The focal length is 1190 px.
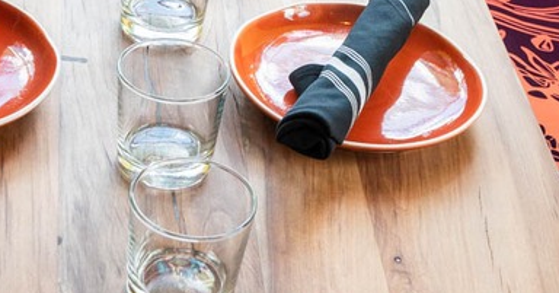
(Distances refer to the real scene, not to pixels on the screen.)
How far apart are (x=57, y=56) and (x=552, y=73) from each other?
36.2 inches

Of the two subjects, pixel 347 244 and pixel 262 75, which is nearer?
pixel 347 244

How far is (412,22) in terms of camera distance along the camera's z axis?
122cm

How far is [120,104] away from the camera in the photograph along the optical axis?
1.01 meters

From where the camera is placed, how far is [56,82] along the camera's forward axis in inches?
44.2

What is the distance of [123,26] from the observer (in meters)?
1.23

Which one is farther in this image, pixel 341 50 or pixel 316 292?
pixel 341 50

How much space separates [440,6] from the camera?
1.36m

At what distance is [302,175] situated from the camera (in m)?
1.07

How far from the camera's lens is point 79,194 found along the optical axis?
1.01 metres

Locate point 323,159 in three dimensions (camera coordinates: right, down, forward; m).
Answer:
(0.04, 0.01, 1.08)

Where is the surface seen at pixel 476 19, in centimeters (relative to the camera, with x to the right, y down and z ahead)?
(22, -14, 135)

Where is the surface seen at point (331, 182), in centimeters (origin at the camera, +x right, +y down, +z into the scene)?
(5, 3, 106)

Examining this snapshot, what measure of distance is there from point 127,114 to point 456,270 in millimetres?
303

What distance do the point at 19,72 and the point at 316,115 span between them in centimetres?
31

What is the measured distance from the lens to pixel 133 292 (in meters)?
0.89

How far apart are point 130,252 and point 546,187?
1.38 feet

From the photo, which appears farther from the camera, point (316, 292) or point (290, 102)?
point (290, 102)

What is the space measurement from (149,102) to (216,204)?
13 cm

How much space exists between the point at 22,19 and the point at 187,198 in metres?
0.38

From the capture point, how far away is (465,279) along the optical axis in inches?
38.8
